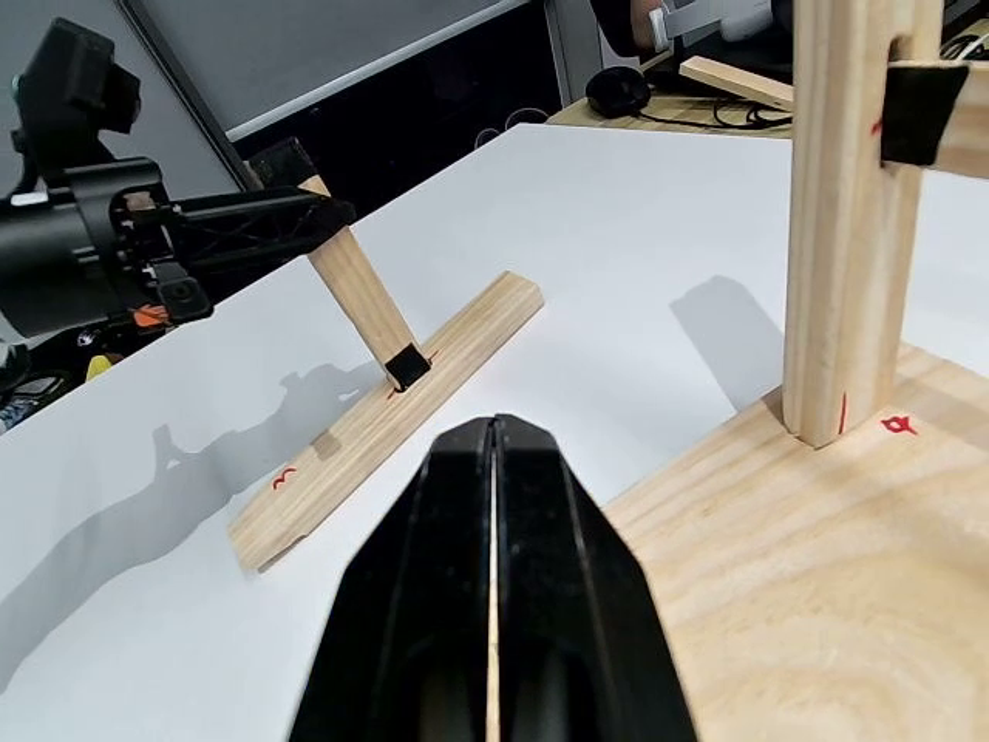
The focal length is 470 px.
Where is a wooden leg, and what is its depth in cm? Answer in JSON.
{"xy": [853, 217], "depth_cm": 13.2}
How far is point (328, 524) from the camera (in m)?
0.25
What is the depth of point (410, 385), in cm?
28.6
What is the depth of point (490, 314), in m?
0.31
